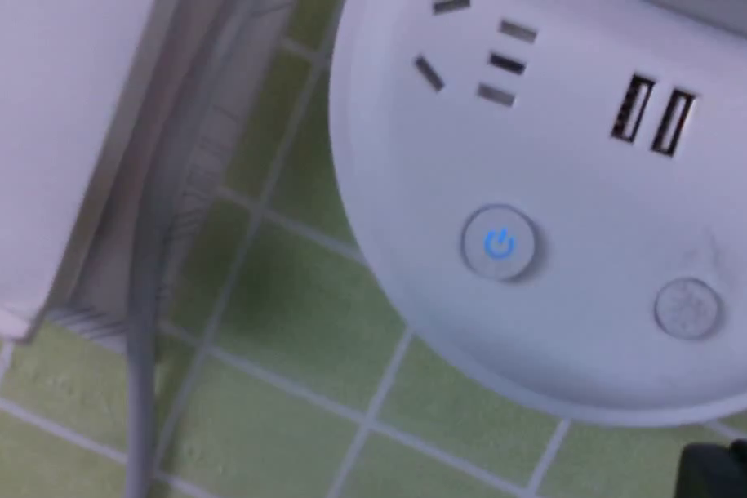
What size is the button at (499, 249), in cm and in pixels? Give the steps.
Physical size ≈ 1.5 cm
Opposite edges: (499, 206), (499, 279)
Size in pixels = 279 - 206 = 73 px
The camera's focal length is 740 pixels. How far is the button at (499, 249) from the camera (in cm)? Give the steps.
Depth = focal length * physical size / size in pixels = 740 * 1.5 / 73 = 15.2 cm
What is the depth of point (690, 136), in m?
0.151
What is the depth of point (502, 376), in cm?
16.5
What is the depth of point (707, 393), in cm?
16.3
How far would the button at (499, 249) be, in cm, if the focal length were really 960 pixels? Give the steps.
Depth = focal length * physical size / size in pixels = 960 * 1.5 / 73 = 19.7 cm
